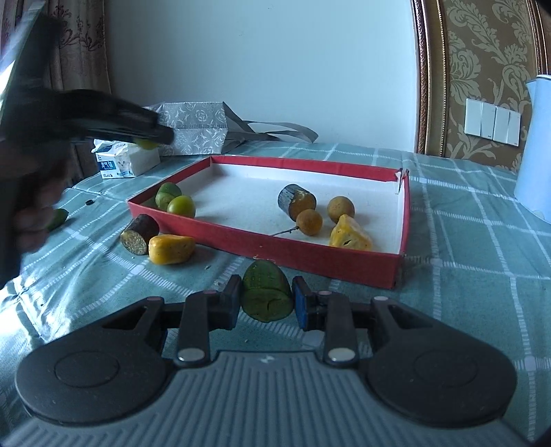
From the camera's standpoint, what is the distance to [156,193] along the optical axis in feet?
1.121

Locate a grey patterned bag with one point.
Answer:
[196, 129]

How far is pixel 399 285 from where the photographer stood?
0.185 m

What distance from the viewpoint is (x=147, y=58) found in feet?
2.734

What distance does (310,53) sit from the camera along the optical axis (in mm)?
617

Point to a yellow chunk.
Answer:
(350, 234)

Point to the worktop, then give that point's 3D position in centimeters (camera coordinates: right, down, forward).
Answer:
[465,275], at (18.3, 5.2, 17.8)

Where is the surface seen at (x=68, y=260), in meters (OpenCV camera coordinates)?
(-0.252, 0.053, 0.252)

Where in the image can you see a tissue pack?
(124, 162)

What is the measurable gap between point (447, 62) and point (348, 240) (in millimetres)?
562

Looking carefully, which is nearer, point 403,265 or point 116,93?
point 403,265

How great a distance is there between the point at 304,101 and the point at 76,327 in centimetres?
74.9

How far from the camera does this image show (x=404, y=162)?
1.441 ft

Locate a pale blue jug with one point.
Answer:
(534, 148)

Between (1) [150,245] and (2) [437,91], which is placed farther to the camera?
(2) [437,91]

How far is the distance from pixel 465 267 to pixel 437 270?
0.034 meters

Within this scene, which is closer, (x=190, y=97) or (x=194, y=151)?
(x=194, y=151)

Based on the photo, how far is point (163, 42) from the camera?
2.531 feet

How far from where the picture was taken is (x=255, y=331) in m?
0.166

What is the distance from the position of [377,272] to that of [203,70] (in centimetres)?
87.9

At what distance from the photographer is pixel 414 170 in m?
0.395

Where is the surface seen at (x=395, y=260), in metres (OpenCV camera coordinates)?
(0.092, 0.030, 0.165)
